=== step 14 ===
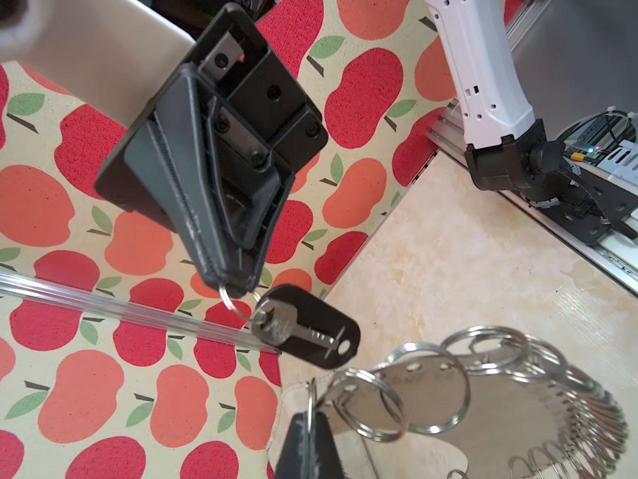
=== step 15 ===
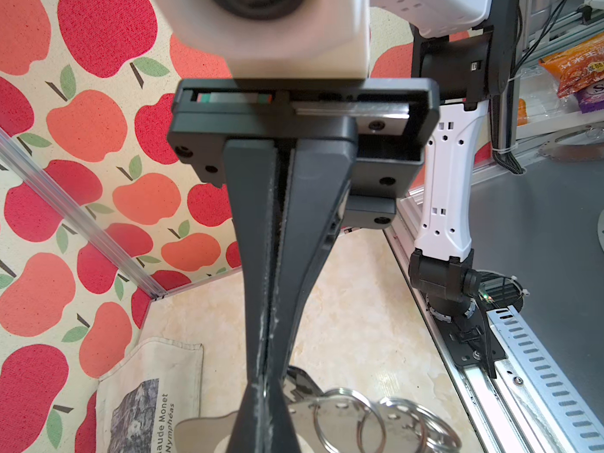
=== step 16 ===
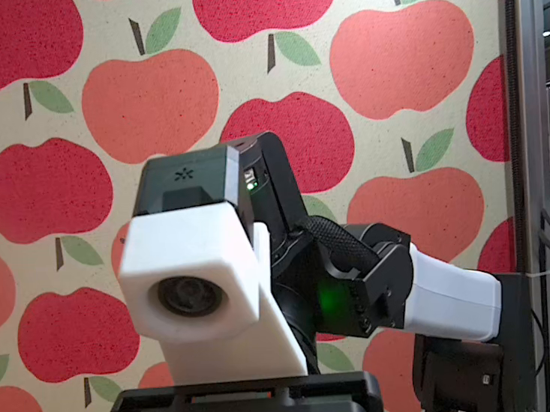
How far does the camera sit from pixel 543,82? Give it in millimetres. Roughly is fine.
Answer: 720 millimetres
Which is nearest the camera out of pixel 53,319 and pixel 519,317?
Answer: pixel 519,317
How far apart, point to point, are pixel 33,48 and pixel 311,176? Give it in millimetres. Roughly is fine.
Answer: 416 millimetres
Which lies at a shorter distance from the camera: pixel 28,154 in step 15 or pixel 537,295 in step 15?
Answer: pixel 537,295 in step 15
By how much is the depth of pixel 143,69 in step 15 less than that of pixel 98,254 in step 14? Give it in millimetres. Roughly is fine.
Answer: 170 millimetres
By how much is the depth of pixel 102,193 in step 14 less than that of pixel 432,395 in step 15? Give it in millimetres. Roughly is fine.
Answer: 333 millimetres
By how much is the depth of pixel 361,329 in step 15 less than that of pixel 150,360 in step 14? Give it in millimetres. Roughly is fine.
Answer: 180 millimetres
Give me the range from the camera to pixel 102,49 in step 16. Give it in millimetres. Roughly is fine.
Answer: 693 millimetres
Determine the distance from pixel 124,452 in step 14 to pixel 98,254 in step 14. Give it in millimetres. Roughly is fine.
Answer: 402 millimetres
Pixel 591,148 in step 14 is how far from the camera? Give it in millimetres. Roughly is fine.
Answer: 449 millimetres
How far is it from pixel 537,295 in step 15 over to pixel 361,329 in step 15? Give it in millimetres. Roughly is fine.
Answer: 279 millimetres
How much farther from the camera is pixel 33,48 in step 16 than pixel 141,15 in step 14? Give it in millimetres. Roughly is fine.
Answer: 563 millimetres
